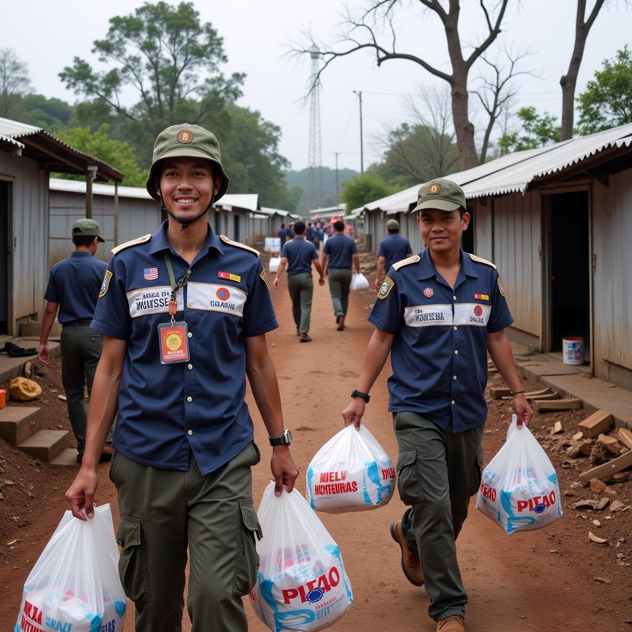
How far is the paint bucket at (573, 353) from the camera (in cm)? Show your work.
Edge pixels: (573, 337), (573, 365)
Physical size ≈ 34.7 cm
Size in the image = 365 - 337 = 28 px
Focal length ≈ 820 px
Depth = focal length × physical size / size in the image = 820 × 34.7 / 28 = 1016.2 cm
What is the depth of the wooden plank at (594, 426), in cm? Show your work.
Edge pixels: (582, 434), (612, 414)
Physical size ≈ 30.5 cm
Size in the image = √((612 - 582)² + (434 - 414)²) = 36 px
Depth = focal length × physical size / size in the image = 820 × 30.5 / 36 = 694.7 cm
